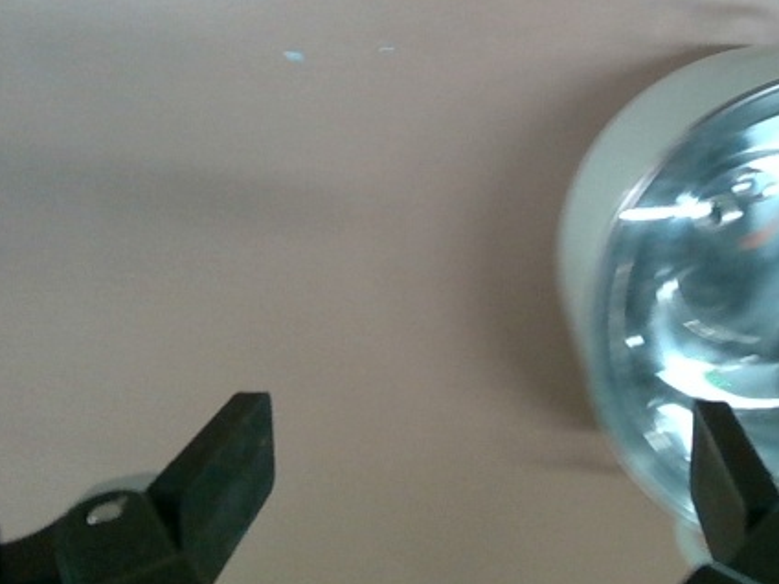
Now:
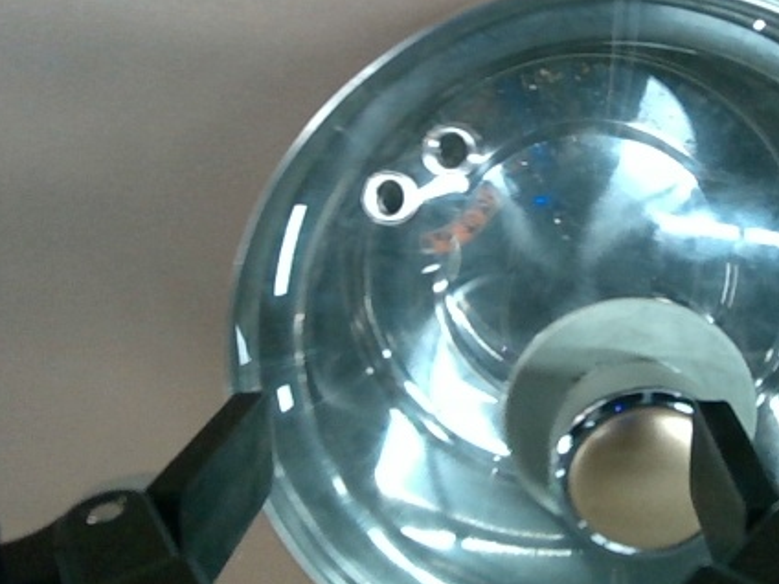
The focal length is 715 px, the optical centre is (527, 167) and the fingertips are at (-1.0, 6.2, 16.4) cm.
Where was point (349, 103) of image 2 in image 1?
[682, 146]
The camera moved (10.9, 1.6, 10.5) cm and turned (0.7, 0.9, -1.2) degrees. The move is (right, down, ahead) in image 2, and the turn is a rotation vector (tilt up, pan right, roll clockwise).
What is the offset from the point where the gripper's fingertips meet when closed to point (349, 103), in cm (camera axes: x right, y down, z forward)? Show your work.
Match in image 1: (682, 146)
Lens distortion: small
Corrected for the turn = (682, 146) rotated by (-0.7, -0.9, 1.2) degrees = (671, 158)
Shift in x = 671 - 349 = 322 px
Pixels from centre = 671 - 527 = 144 px
Depth = (focal length * move right - pixels from centre * move ahead) / shift = (715 * 10.9 - 144 * 10.5) / 322 = (7793.5 - 1512) / 322 = 6281.5 / 322 = 19.5 cm
Right of the camera = (x - centre x) * depth / focal length = (349 - 527) * 19.5 / 715 = -4.9 cm
Down from the camera = (y - centre y) * depth / focal length = (103 - 167) * 19.5 / 715 = -1.7 cm
From the fingertips = (right, down, depth) - fingertips = (-4.9, -1.7, 19.5) - (-1.0, 6.2, 16.4) = (-3.9, -7.9, 3.1) cm
Between the fingers? no
